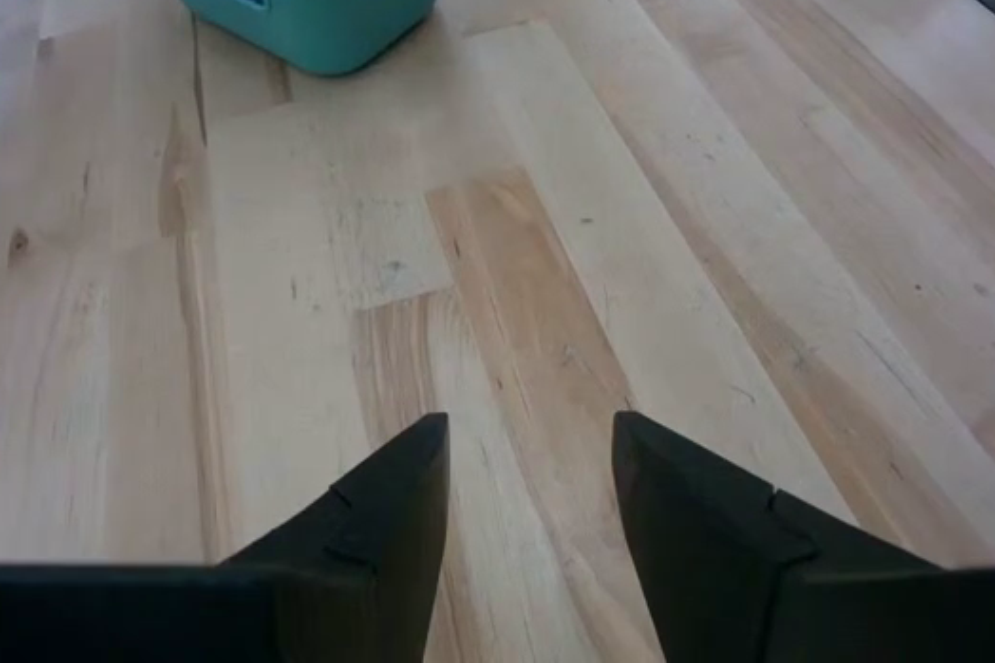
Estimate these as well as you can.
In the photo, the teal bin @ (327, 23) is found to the left of the gripper.
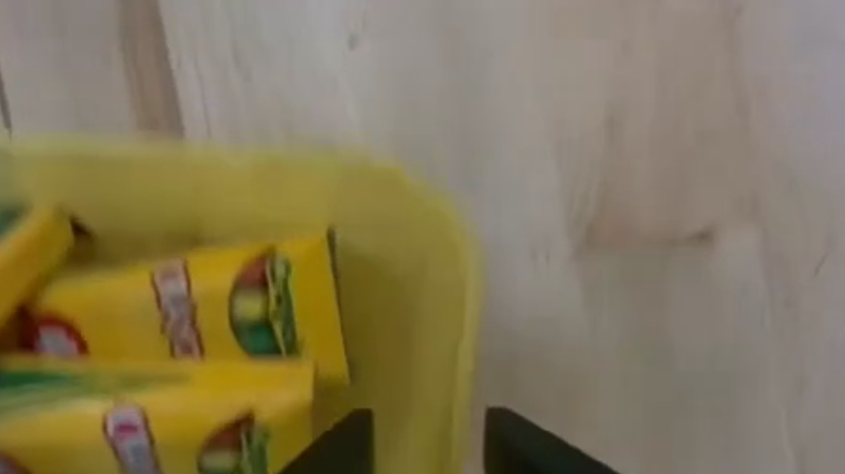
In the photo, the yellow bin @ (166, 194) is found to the left of the gripper.
